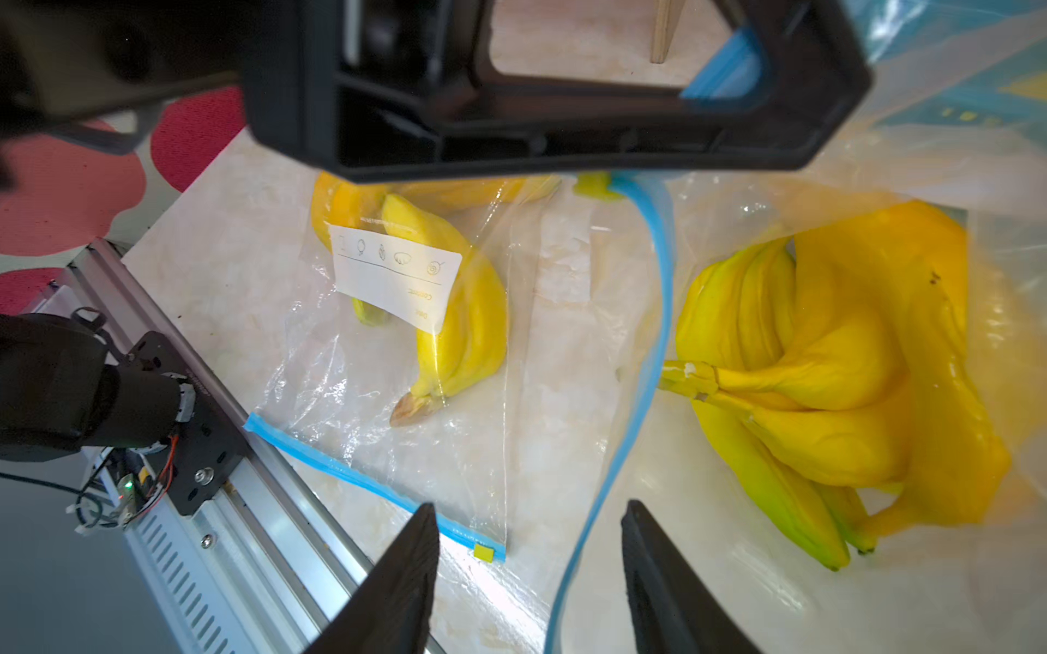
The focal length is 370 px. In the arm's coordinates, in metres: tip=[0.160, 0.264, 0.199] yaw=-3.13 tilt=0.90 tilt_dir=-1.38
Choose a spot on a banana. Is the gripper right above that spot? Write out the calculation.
Banana: at (459, 355)
Spot straight below the gripper: (585, 503)
Error right in the image ≈ -0.081 m
Error up in the image ≈ 0.091 m
Image right, in the arm's axes = (cos(yaw), sin(yaw)) = (cos(-3.13), sin(-3.13)) = (-1.000, -0.012)
Image up, in the arm's axes = (-sin(yaw), cos(yaw)) = (0.012, -1.000)
Move = error right · image right + error up · image up = -0.081 · (-1.000, -0.012) + 0.091 · (0.012, -1.000) = (0.082, -0.090) m
New position = tip + move = (0.160, 0.264) + (0.082, -0.090) = (0.242, 0.174) m
Length of the move = √(0.082² + (-0.090)²) = 0.122 m
Lined up (within 0.02 m)? 0.122 ≥ 0.02, so no
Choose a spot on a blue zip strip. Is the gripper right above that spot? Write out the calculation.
Blue zip strip: at (285, 443)
Spot straight below the gripper: (585, 503)
Error right in the image ≈ -0.259 m
Error up in the image ≈ 0.040 m
Image right, in the arm's axes = (cos(yaw), sin(yaw)) = (cos(-3.13), sin(-3.13)) = (-1.000, -0.012)
Image up, in the arm's axes = (-sin(yaw), cos(yaw)) = (0.012, -1.000)
Move = error right · image right + error up · image up = -0.259 · (-1.000, -0.012) + 0.040 · (0.012, -1.000) = (0.259, -0.037) m
New position = tip + move = (0.160, 0.264) + (0.259, -0.037) = (0.419, 0.227) m
Length of the move = √(0.259² + (-0.037)²) = 0.262 m
Lined up (within 0.02 m)? 0.262 ≥ 0.02, so no
